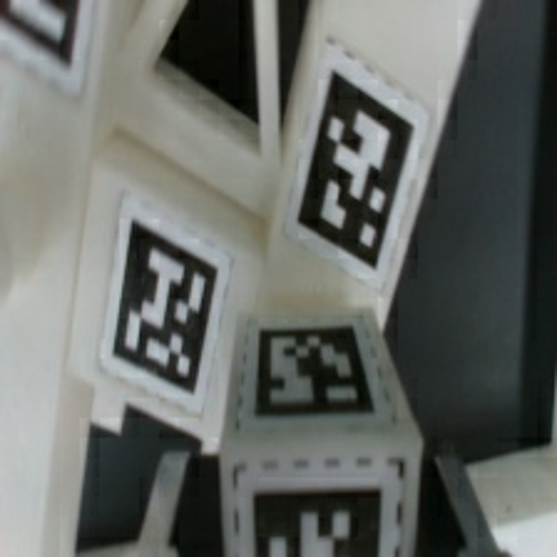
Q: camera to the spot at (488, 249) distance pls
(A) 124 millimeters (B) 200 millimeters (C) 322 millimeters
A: (B)
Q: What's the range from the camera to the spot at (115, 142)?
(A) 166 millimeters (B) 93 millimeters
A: (B)
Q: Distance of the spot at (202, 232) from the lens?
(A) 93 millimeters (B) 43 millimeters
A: (A)
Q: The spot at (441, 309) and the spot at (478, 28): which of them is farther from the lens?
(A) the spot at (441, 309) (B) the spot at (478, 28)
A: (A)
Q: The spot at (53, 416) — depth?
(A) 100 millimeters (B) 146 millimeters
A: (A)
